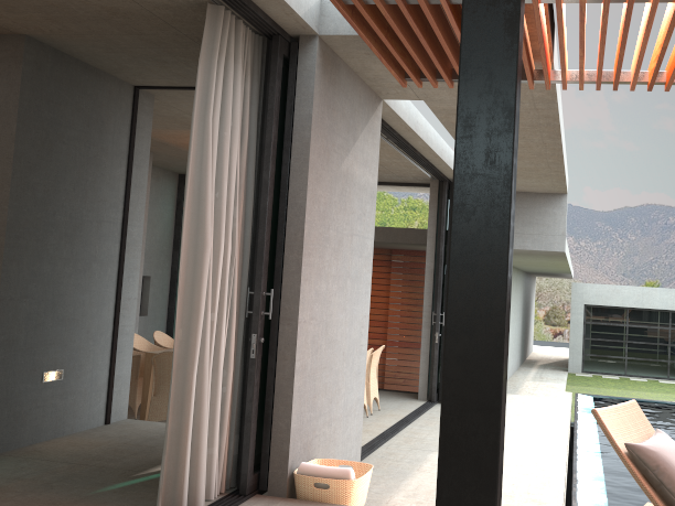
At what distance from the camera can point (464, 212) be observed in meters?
2.03

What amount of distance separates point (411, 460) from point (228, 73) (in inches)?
197

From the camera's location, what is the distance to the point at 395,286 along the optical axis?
19.0 m

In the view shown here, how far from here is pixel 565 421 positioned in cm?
1320

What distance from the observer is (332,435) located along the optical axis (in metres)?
7.34

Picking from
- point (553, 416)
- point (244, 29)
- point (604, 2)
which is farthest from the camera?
point (553, 416)

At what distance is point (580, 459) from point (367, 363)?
310 centimetres

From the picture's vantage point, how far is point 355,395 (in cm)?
804

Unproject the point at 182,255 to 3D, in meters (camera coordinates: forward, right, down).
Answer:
(5.62, -0.89, 0.01)

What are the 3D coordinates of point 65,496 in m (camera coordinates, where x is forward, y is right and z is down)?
(5.81, -1.59, 1.41)

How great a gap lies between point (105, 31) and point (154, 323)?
957cm

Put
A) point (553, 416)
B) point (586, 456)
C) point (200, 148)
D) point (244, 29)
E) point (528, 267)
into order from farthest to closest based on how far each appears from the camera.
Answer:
point (528, 267)
point (553, 416)
point (586, 456)
point (244, 29)
point (200, 148)

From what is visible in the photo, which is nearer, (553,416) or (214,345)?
(214,345)

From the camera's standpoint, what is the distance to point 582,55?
18.5ft

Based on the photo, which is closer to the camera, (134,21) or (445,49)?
(445,49)

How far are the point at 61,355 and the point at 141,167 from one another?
1979 millimetres

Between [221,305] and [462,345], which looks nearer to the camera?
[462,345]

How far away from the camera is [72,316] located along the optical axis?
25.6 feet

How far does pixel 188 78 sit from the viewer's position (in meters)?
8.07

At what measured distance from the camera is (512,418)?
13187mm

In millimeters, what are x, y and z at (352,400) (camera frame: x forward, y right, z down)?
(7928, 119, 1179)

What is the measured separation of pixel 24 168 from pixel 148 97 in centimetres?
210

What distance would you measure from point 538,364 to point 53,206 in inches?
1080
